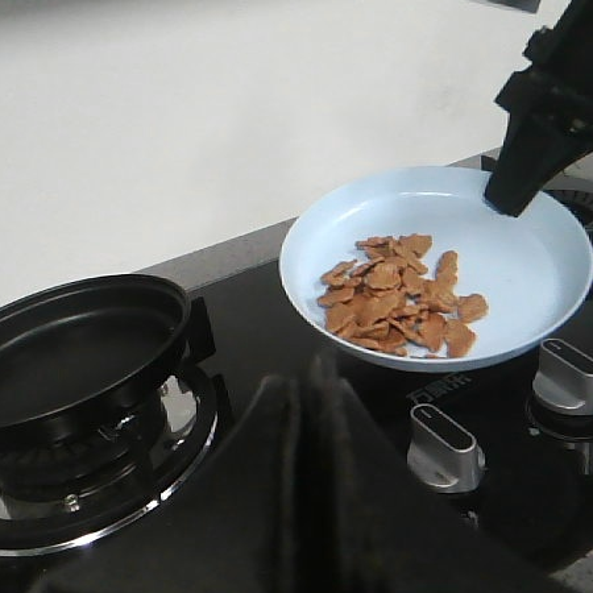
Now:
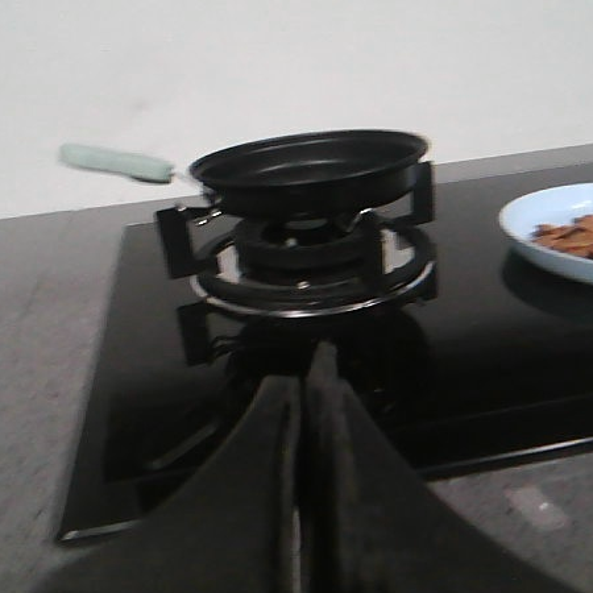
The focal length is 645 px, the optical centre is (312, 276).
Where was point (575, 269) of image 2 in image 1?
hidden
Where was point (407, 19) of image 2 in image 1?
[156, 106]
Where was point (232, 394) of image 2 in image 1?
out of view
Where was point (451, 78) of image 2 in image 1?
[216, 156]
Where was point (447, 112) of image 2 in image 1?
[219, 190]
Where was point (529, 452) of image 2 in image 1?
out of view
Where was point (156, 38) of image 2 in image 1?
out of view
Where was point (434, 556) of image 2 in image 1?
on the gripper
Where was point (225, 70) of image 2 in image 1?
out of view
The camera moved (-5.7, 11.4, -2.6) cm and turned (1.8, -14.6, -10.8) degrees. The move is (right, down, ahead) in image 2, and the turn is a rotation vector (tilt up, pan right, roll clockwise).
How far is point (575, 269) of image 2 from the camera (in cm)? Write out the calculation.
Match in image 1: hidden, so can't triangulate
Depth by eye: about 40.0 cm
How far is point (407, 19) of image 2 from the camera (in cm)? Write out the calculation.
Match in image 1: (156, 106)
Lens distortion: small
With the camera's turn undone = (156, 106) rotated by (-1.8, 14.6, 10.8) degrees = (354, 121)
Disparity in y = 121 - 19 = 102 px
Pixels from centre = 121 - 276 = -155 px
Depth = (focal length * move down - pixels from centre * move ahead) / disparity = (645 * 11.4 - (-155) * (-2.6)) / 102 = (7353 - 403) / 102 = 6950 / 102 = 68.1 cm
